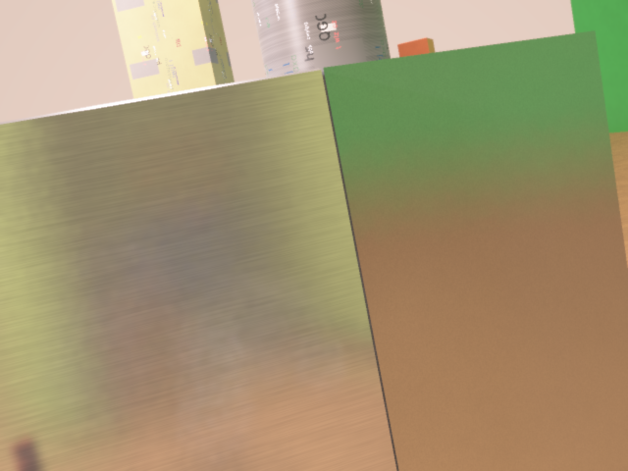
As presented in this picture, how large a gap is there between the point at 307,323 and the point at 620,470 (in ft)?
0.925

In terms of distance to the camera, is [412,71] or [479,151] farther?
[479,151]

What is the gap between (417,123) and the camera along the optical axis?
0.399m

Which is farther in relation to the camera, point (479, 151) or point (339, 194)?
point (479, 151)

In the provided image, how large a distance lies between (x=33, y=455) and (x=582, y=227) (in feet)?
1.163

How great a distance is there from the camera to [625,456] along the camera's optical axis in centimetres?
50.5

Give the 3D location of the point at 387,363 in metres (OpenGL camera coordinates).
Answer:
(0.039, -0.069, -0.389)

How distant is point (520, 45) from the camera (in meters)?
0.444

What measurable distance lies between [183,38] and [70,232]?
1.087ft

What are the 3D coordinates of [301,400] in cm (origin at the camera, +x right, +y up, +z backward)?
(-0.6, -8.4, -36.7)

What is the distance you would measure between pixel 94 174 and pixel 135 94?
320 mm

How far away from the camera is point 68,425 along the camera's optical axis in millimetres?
335

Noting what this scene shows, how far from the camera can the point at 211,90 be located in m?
0.342

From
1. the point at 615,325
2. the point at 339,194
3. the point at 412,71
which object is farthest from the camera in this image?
the point at 615,325

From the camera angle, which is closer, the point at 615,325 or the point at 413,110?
the point at 413,110

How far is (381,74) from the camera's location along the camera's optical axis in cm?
38.5

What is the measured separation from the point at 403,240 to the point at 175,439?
0.157m

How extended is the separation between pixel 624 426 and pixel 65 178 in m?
0.406

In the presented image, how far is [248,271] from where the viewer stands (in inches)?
13.94

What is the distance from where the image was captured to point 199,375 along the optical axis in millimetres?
351

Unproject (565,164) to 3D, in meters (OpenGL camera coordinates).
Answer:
(0.162, 0.046, -0.468)

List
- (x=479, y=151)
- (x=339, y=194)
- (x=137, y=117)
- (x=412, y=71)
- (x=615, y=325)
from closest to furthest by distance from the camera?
(x=137, y=117) → (x=339, y=194) → (x=412, y=71) → (x=479, y=151) → (x=615, y=325)

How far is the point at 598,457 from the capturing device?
489 millimetres
